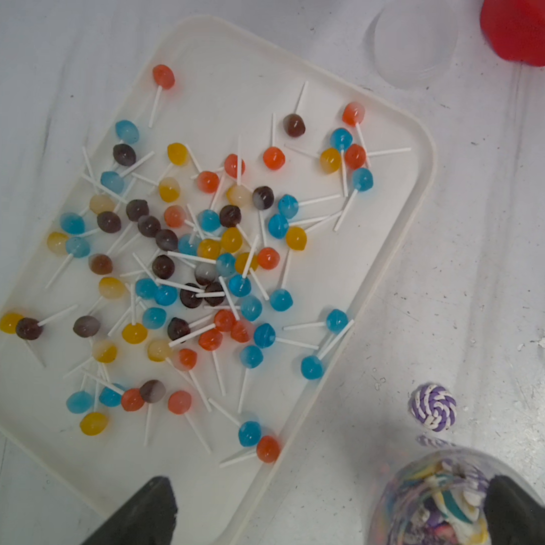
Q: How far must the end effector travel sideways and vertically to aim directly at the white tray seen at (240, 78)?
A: Go 2.3 inches to the left and 4.4 inches up.
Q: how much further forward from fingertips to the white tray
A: About 8.6 inches, forward only.
